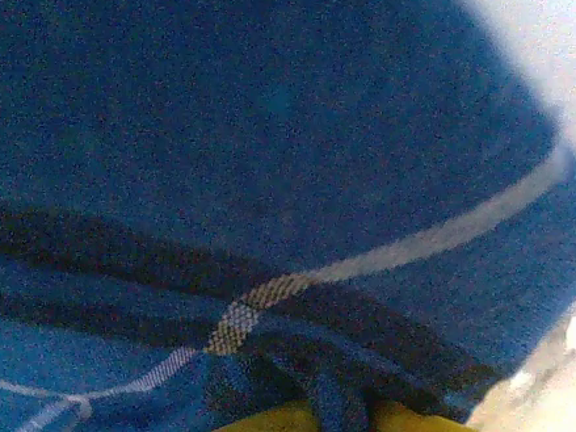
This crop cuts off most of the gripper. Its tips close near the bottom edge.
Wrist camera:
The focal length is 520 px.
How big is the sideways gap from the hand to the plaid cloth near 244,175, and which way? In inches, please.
left by 0.7 in
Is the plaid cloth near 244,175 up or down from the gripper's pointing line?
up
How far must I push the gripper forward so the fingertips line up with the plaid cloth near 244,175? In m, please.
0.008 m
